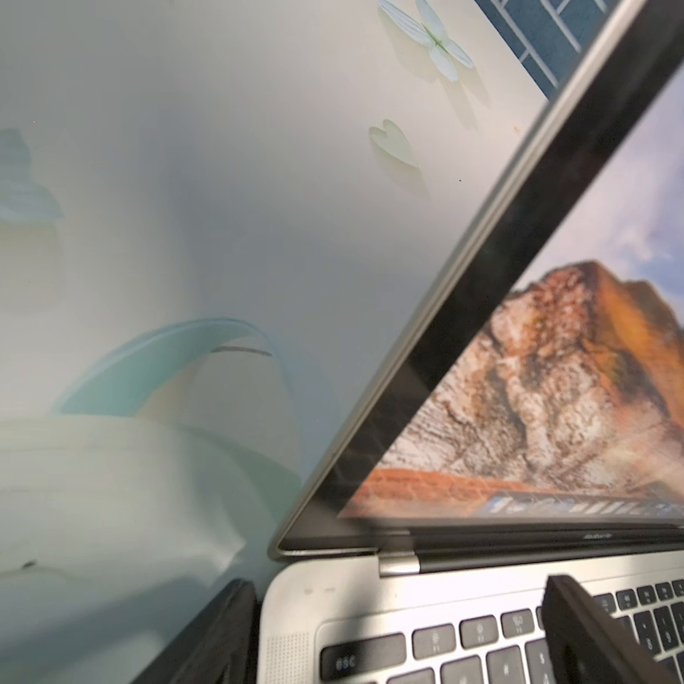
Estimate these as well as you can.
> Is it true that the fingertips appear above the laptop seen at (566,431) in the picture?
no
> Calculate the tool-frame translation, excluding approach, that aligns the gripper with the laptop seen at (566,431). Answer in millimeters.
right by 42 mm, then up by 31 mm
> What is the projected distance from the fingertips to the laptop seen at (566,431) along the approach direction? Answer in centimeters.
about 1.7 cm
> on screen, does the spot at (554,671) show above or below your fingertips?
below
